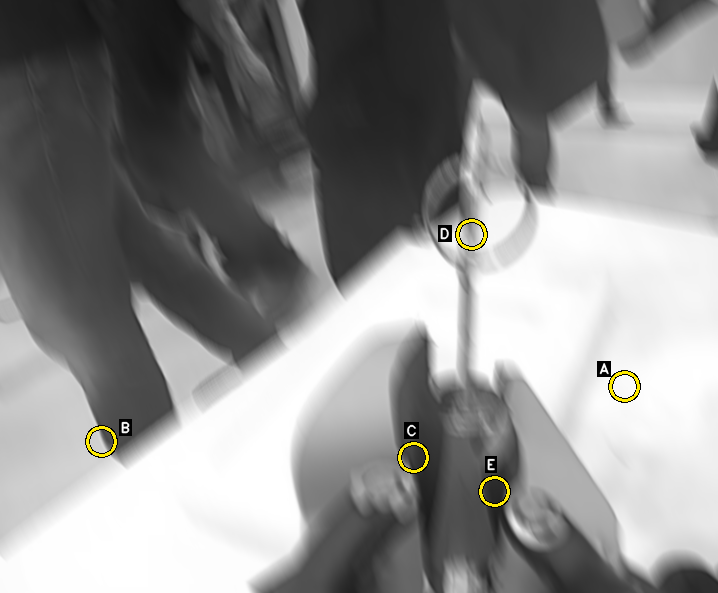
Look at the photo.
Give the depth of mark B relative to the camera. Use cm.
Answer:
The camera's distance to mark B comes out to 140.1 cm.
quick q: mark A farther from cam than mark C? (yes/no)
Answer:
Yes
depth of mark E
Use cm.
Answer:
Along the camera's viewing axis, mark E is 9.8 cm out.
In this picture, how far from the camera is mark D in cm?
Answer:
The camera's distance to mark D comes out to 10.5 cm.
